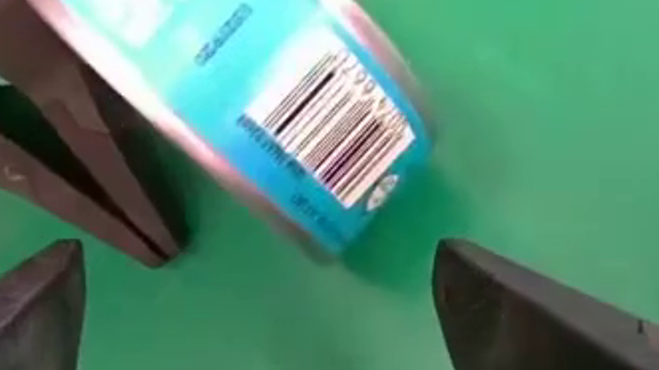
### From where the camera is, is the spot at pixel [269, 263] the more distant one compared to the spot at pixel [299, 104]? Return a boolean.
True

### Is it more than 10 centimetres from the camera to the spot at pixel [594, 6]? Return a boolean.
True

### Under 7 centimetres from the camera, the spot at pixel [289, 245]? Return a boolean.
False

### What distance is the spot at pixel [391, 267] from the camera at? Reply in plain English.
The spot at pixel [391, 267] sits about 15.0 centimetres away.

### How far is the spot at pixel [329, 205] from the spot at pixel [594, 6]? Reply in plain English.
My estimate is 7.7 centimetres.

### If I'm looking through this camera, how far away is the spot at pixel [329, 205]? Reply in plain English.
12.8 centimetres.

